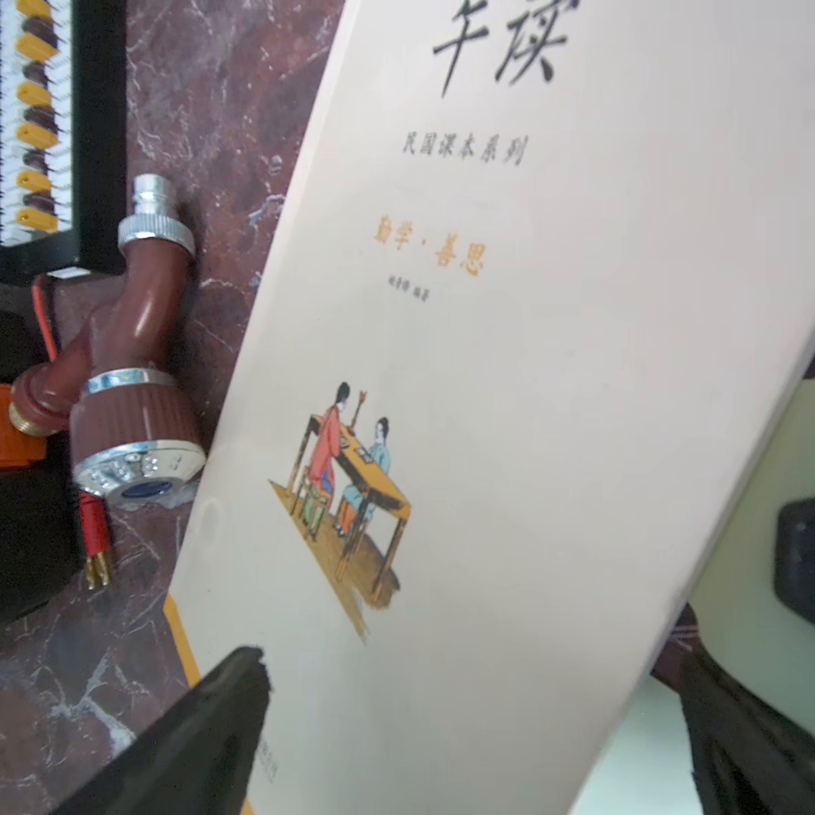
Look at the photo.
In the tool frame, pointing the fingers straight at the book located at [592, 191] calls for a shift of 2.5 cm right and 8.2 cm up.
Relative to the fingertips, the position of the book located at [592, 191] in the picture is higher.
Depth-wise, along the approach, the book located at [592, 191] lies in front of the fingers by 4.2 cm.
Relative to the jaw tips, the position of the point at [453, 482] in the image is higher.
